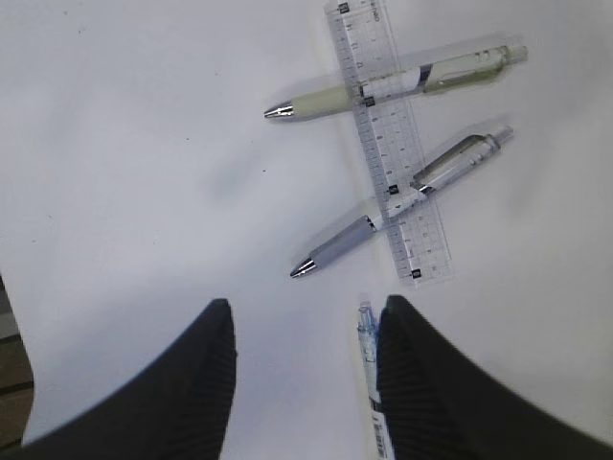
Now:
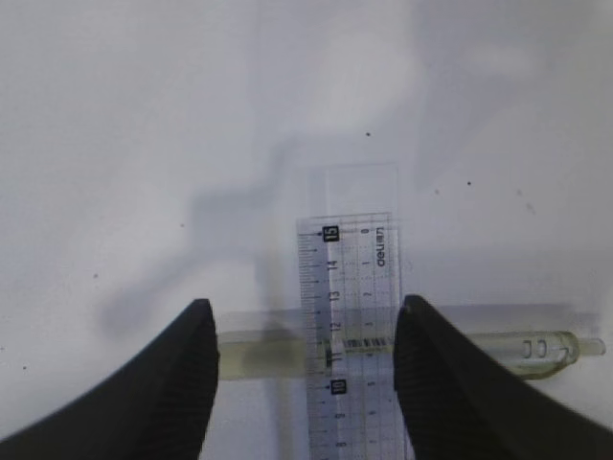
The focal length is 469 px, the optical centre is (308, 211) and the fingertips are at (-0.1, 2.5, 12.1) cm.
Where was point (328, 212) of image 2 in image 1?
out of view
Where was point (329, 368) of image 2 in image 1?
[363, 94]
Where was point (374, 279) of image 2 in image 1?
[375, 30]
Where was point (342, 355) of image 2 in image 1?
[367, 80]
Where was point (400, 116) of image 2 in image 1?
out of view
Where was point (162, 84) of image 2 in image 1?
out of view
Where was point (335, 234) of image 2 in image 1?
[346, 8]
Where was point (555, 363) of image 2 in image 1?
[496, 64]
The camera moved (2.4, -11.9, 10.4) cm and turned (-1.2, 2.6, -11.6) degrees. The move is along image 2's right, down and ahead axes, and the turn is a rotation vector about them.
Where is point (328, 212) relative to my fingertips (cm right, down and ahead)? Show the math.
Match in image 1: out of view, so can't triangulate
Depth by eye ≈ 15.7 cm
Right of the camera = (x − centre x) × depth ÷ focal length = (328 − 308) × 15.7 ÷ 469 = 0.7 cm
Down from the camera = (y − centre y) × depth ÷ focal length = (212 − 211) × 15.7 ÷ 469 = 0.0 cm
Offset = (right, down, depth) − fingertips = (0.7, 0.0, 15.7) − (-0.1, 2.5, 12.1) = (0.8, -2.5, 3.6) cm
Between the fingers? no
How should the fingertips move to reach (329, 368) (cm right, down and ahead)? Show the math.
Match in image 1: (363, 94)
Lens distortion: small
With the camera's turn undone = (363, 94) rotated by (1.2, -2.6, 11.6) degrees = (365, 96)
Parallax in y = 96 − 368 = -272 px
Pixels from centre = 96 − 211 = -115 px
Depth = (focal length × move down − pixels from centre × move ahead) ÷ parallax = (469 × (-11.9) − (-115) × 10.4) ÷ (-272) = (-5581.1 − (-1196)) ÷ (-272) = -4385.1 ÷ (-272) = 16.1 cm
Right of the camera = (x − centre x) × depth ÷ focal length = (329 − 308) × 16.1 ÷ 469 = 0.7 cm
Down from the camera = (y − centre y) × depth ÷ focal length = (368 − 211) × 16.1 ÷ 469 = 5.4 cm
Offset = (right, down, depth) − fingertips = (0.7, 5.4, 16.1) − (-0.1, 2.5, 12.1) = (0.8, 2.9, 4.0) cm
Between the fingers? no
